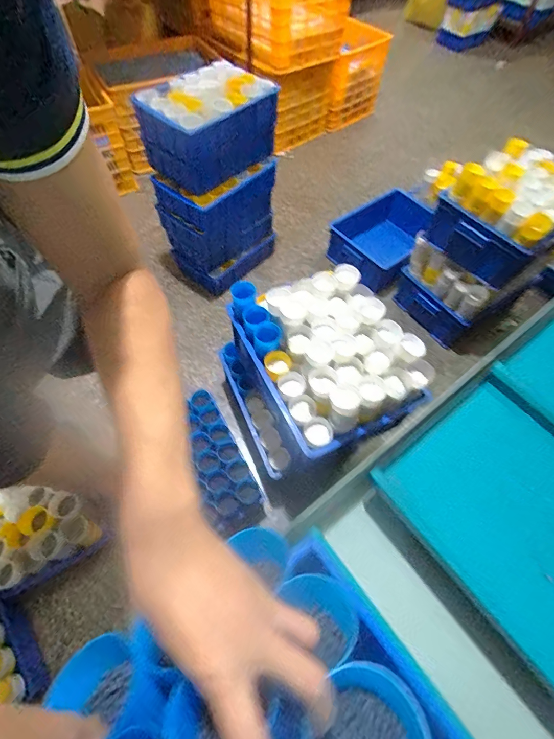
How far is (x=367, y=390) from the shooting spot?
72.1 centimetres

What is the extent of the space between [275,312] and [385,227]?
4.275 feet

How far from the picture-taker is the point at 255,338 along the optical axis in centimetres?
83.8

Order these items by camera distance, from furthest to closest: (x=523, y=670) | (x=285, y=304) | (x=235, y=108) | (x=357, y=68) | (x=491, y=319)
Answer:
(x=357, y=68) > (x=491, y=319) > (x=235, y=108) > (x=285, y=304) > (x=523, y=670)

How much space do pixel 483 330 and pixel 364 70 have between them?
149.0cm

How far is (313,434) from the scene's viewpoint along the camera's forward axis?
774 mm

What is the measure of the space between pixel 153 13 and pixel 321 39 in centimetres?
87.5

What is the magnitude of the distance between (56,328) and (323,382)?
1.657 ft

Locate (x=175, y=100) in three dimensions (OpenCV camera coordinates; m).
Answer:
(-0.298, -0.787, 1.001)

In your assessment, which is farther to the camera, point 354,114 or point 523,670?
point 354,114

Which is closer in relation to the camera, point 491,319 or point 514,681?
point 514,681

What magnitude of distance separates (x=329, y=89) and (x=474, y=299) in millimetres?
1580

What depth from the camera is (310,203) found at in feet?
6.098

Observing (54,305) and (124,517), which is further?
(54,305)

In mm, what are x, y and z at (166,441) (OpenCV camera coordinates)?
(-78, 51, 242)

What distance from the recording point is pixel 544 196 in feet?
3.307

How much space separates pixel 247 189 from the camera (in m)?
1.270

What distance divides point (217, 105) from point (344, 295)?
69.1 centimetres

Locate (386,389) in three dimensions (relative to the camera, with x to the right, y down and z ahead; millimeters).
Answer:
(229, 42, 719)

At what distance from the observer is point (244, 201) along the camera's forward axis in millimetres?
1295

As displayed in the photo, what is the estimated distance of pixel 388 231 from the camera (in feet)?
5.887

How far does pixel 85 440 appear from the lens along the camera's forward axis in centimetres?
118.8

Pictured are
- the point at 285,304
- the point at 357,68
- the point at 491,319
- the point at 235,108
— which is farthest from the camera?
the point at 357,68
